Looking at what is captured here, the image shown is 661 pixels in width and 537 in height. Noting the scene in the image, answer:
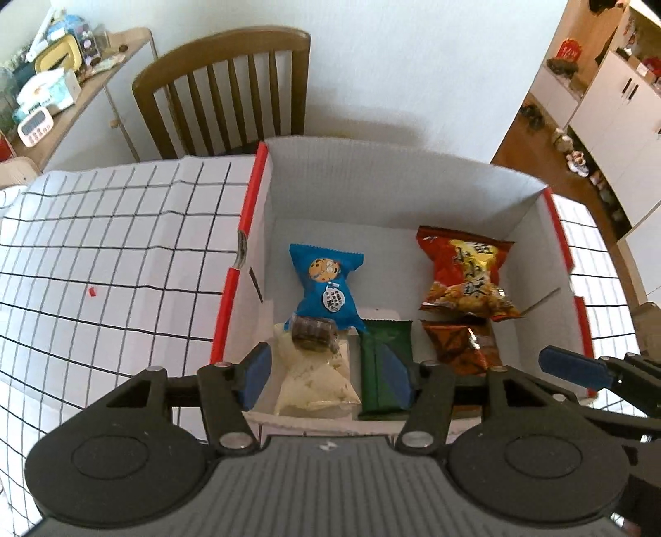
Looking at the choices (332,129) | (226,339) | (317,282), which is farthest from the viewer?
(332,129)

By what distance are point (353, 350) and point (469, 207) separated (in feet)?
0.61

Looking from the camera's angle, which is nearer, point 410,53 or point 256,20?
point 256,20

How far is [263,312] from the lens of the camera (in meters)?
0.28

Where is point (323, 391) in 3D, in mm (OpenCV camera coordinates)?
(-3, 87, 222)

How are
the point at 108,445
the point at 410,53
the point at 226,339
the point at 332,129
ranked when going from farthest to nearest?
the point at 332,129 > the point at 410,53 > the point at 226,339 > the point at 108,445

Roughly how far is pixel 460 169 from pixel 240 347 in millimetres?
237

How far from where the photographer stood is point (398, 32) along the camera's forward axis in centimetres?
69.2

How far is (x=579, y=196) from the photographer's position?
1546mm

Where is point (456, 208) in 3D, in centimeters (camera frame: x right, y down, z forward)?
(13.3, -6.9, 29.4)

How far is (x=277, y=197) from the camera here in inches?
11.59

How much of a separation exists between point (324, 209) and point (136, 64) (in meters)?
0.78

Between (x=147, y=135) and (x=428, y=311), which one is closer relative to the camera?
(x=428, y=311)

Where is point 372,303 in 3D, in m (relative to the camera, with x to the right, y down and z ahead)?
(0.043, 0.027, 0.293)

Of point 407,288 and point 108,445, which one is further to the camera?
point 407,288

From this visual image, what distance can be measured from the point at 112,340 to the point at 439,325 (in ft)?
1.05

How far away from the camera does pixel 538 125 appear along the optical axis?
1821 mm

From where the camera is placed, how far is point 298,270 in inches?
11.14

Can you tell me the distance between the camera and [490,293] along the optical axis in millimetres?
243

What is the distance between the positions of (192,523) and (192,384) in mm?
55

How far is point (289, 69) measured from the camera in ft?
2.30

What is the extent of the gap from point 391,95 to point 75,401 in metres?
1.12

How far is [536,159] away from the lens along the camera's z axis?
1.66 meters
